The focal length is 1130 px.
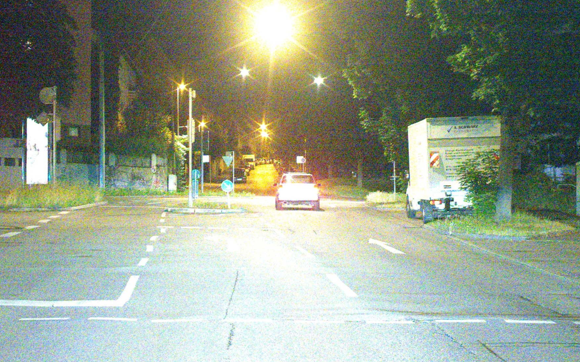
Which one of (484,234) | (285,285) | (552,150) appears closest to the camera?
(285,285)

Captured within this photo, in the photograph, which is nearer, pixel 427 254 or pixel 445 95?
pixel 427 254

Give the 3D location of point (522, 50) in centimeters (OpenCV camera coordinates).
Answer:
(538, -300, 2621)

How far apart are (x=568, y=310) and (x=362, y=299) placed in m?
2.42

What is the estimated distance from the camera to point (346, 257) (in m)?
20.1

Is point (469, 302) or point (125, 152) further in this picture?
point (125, 152)

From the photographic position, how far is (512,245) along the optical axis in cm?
2361

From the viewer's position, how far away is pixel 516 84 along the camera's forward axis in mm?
28154

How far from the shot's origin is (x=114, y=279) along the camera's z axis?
15686 millimetres

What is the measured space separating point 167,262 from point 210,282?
322 cm

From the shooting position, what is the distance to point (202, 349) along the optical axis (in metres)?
9.68

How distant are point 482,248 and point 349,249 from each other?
9.56ft

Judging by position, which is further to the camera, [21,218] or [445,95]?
[445,95]

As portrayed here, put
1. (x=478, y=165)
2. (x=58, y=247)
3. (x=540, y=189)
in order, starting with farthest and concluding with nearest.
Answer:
(x=540, y=189) > (x=478, y=165) > (x=58, y=247)

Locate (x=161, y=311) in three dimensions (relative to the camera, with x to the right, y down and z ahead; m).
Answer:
(-1.40, 1.42, 12.31)

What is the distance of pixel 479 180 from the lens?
1151 inches

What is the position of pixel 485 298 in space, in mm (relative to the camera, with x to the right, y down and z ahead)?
(2428, 1452, 14025)

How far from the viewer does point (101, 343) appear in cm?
998

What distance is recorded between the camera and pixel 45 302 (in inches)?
507

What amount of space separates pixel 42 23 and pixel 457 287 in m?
39.1

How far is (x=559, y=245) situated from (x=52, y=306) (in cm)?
1344

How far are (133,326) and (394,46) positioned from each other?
35.1 meters

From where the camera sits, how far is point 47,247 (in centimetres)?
2136
